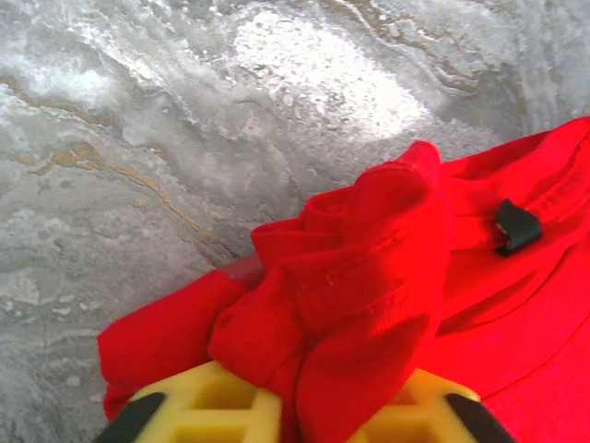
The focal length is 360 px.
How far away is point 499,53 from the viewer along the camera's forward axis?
18.8 centimetres

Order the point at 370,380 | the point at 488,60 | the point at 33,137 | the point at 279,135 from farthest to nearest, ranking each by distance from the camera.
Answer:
the point at 488,60 → the point at 279,135 → the point at 33,137 → the point at 370,380

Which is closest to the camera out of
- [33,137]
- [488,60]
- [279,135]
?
[33,137]

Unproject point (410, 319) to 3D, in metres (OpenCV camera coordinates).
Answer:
(0.021, 0.018, 0.067)

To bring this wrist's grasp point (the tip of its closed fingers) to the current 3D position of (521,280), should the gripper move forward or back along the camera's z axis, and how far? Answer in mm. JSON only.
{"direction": "forward", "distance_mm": 18}

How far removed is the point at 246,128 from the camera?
114mm

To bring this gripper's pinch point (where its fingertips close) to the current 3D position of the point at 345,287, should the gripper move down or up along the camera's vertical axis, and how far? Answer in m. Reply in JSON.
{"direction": "up", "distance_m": 0.023}

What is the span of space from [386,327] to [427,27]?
0.149 m

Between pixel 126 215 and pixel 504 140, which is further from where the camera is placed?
pixel 504 140

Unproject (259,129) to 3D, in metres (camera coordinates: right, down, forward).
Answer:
(-0.013, -0.030, 0.116)

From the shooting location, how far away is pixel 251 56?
117 mm

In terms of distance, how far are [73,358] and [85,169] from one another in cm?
4.6

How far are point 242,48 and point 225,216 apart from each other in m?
0.055

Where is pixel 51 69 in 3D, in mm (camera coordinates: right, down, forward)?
(-62, -38, 89)

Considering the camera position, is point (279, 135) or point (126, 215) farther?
point (279, 135)

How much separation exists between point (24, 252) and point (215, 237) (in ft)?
0.149

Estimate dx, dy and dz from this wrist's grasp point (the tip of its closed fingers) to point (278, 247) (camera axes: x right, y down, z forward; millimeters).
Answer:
(-7, -28, 1)

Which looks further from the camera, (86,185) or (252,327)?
(86,185)

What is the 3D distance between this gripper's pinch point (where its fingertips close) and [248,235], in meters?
0.040

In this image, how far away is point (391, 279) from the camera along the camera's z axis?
0.067m

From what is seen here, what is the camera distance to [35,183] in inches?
3.36

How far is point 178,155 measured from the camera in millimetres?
103

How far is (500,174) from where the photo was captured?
0.395 ft

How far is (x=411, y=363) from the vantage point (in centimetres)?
6.6

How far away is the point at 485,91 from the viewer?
17.9 cm

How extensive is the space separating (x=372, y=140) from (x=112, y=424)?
119 millimetres
